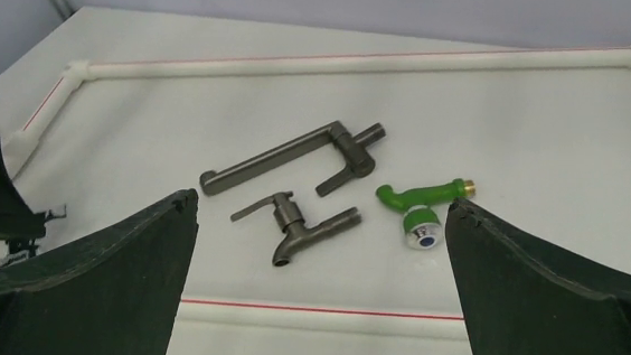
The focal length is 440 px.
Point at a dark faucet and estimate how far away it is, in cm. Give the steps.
Pixel: (299, 237)
Opposite edges: (282, 193), (311, 246)
Size in the image = sqrt((311 - 282)^2 + (246 - 193)^2) = 60 px
Actual size ≈ 6.8 cm
Distance from the camera = focal length * actual size / size in the image = 440 * 6.8 / 60 = 49.9 cm
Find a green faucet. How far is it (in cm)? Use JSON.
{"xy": [423, 229], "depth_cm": 43.1}
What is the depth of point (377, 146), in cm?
55.1
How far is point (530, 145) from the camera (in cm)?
52.3
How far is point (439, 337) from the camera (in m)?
0.39
